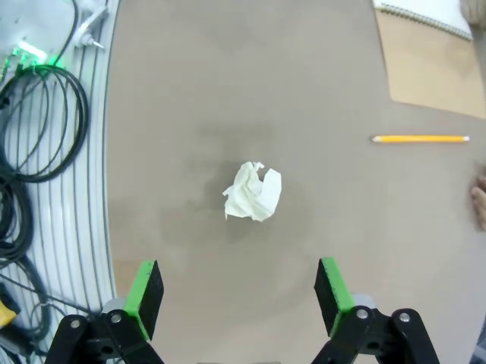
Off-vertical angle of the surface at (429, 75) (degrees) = 90
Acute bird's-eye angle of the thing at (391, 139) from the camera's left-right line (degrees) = 5
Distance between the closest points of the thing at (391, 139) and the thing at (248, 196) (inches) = 4.9
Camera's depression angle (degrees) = 87
